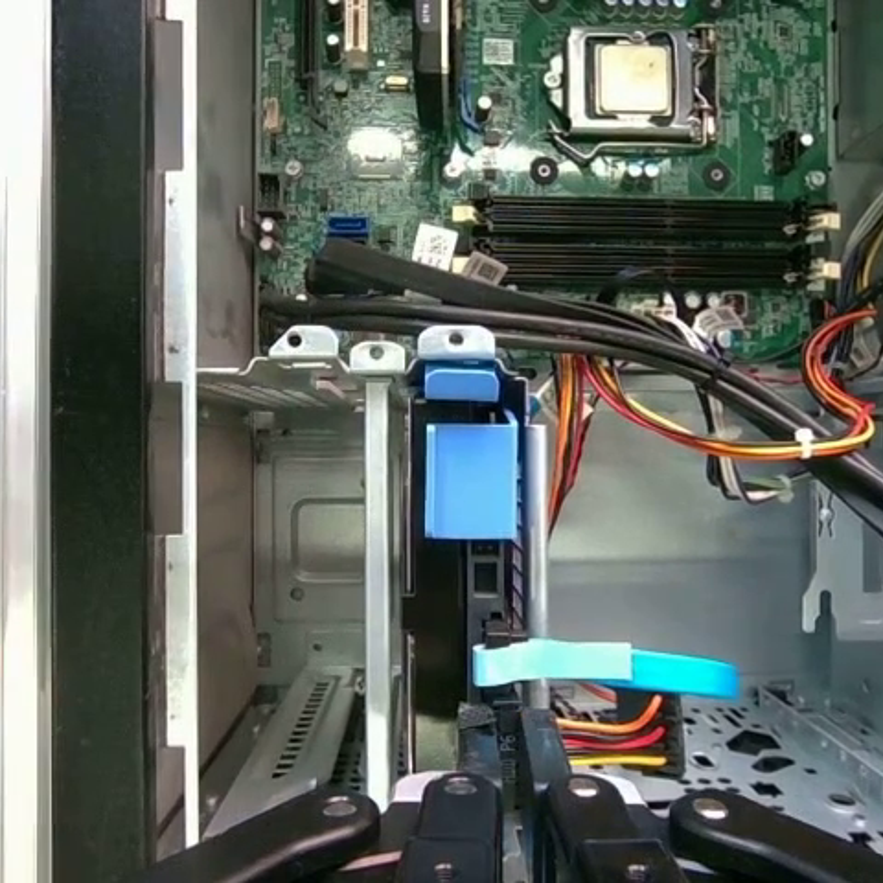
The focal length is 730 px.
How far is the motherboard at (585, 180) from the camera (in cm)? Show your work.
Physical span ≈ 24.2 cm
Edges: (258, 180), (828, 180)
Span in the image = 828 - 258 = 570 px
Depth = focal length * physical span / span in the image = 730 * 24.2 / 570 = 31.0 cm
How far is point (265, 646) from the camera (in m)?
0.310
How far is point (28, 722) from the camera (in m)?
0.314
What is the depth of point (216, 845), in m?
0.095
